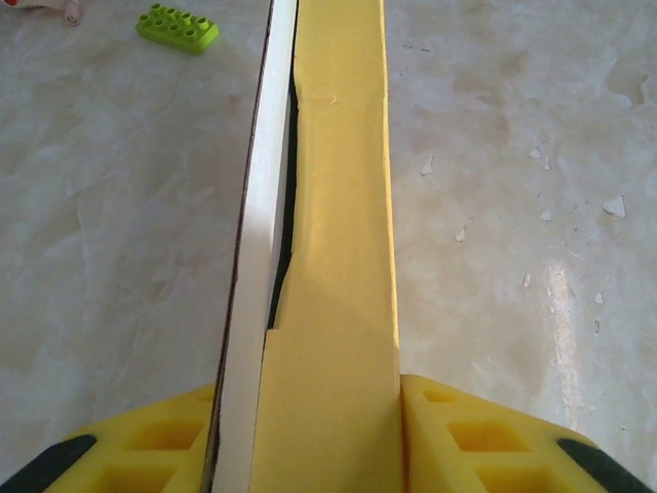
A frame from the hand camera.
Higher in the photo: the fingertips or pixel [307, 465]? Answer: the fingertips
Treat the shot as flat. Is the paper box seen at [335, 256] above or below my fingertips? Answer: above
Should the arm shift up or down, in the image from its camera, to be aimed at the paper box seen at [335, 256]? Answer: up
